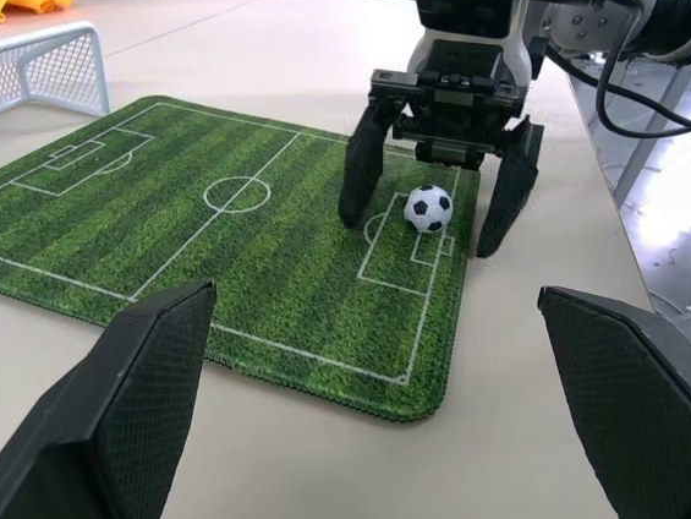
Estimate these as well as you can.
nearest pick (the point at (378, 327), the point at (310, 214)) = The point at (378, 327)
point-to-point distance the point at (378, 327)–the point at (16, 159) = 0.23 metres
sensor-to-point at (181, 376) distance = 0.08 metres
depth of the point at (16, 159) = 0.26 metres
